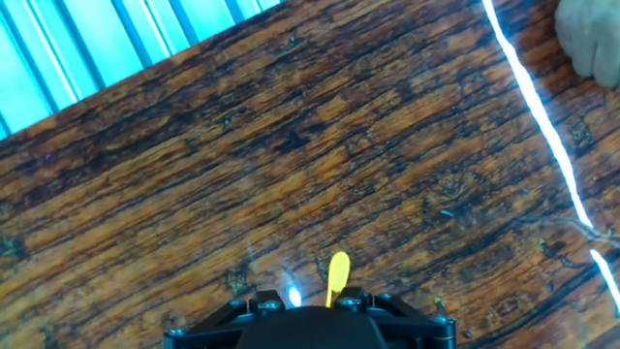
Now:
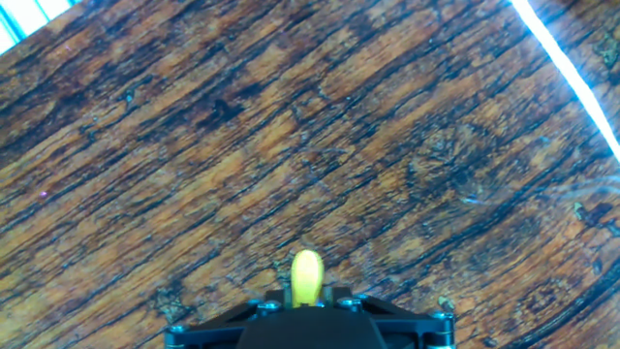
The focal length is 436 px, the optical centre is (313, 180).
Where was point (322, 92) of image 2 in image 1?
[369, 135]
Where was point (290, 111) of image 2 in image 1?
[344, 147]
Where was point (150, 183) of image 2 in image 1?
[234, 188]
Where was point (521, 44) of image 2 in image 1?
[518, 118]
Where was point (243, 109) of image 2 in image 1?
[309, 140]
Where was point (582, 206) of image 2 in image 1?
[545, 242]
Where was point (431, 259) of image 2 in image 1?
[433, 268]
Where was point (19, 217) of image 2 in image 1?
[129, 202]
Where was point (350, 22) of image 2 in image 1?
[396, 86]
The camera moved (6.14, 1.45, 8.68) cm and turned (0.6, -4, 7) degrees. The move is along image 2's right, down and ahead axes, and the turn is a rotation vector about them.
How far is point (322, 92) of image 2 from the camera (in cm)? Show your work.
Same point in image 1: (369, 135)
Lens distortion: small
Without the rotation = (369, 135) rotated by (-0.6, 4, -7) degrees = (394, 131)
Parallax in x = 394 - 322 = 72 px
Pixels from centre = 394 - 313 = 81 px
Depth = (focal length × move right - pixels from centre × move ahead) / parallax = (436 × 6.14 - 81 × 8.68) / 72 = (2677.04 - 703.08) / 72 = 1973.96 / 72 = 27.4 cm
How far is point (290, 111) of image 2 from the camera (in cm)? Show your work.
Same point in image 1: (344, 147)
Lens distortion: small
Without the rotation = (344, 147) rotated by (-0.6, 4, -7) degrees = (371, 146)
Parallax in x = 371 - 290 = 81 px
Pixels from centre = 371 - 313 = 58 px
Depth = (focal length × move right - pixels from centre × move ahead) / parallax = (436 × 6.14 - 58 × 8.68) / 81 = (2677.04 - 503.44) / 81 = 2173.6 / 81 = 26.8 cm
